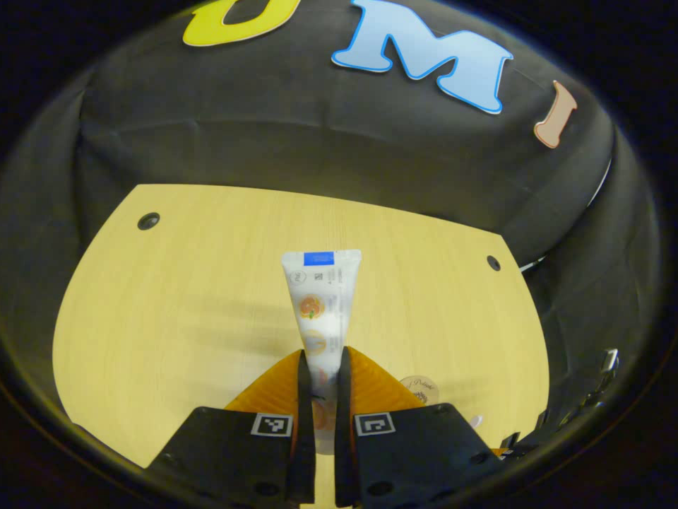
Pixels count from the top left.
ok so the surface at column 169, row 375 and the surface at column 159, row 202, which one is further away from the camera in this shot The surface at column 159, row 202
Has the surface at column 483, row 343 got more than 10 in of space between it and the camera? Yep
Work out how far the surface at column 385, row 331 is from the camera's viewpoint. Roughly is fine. 14 in
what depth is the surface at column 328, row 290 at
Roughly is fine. 4 in
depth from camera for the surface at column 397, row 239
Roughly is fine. 21 in
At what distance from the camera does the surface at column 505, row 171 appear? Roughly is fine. 18 in
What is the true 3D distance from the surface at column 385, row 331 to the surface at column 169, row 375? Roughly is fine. 14 in
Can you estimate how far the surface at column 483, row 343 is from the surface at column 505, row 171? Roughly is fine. 20 in
